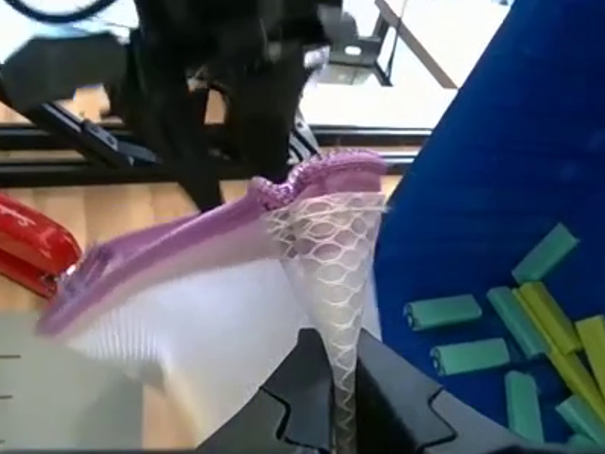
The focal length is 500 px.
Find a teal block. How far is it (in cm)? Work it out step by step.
Location: (503, 302)
Edges: (495, 288), (540, 354)
Size in the image = sqrt((540 - 495)^2 + (354 - 288)^2) = 80 px
Real size ≈ 7.4 cm
Depth = focal length * real size / size in the image = 500 * 7.4 / 80 = 46.2 cm
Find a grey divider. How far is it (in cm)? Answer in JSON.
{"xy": [43, 399], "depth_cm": 35.1}
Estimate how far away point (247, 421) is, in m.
0.064
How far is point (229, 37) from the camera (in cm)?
24.3
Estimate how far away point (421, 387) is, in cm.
7.4
